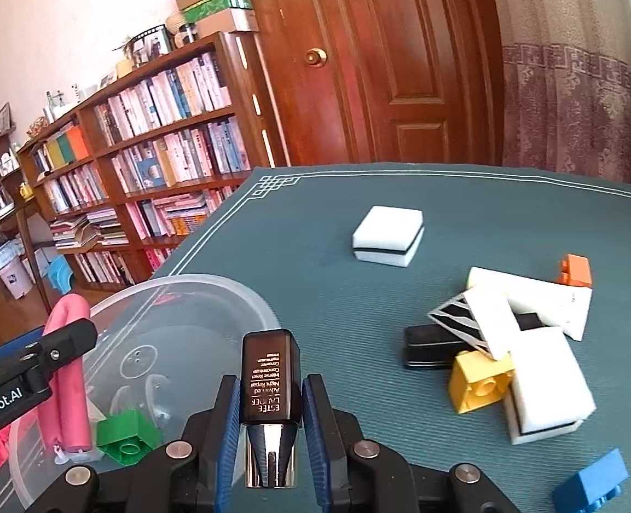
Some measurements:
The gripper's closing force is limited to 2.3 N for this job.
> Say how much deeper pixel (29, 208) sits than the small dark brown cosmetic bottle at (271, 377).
143.0 cm
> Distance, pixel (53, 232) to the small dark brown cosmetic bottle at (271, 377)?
222.4 cm
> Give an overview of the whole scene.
A gripper holds a small dark bottle above a green-covered table, next to a clear plastic container with a pink object and a green toy block in it. White blocks, a black item and orange, yellow and blue toy bricks lie to the right. Behind the table are a full bookshelf, a wooden door and a patterned curtain.
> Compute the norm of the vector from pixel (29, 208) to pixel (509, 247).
234.7 cm
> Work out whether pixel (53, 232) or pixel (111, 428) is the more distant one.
pixel (53, 232)
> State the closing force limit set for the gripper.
2.3 N
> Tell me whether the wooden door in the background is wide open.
No, it looks closed.
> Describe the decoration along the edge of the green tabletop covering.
It has thin white border lines with an interlocking geometric design at the corner.
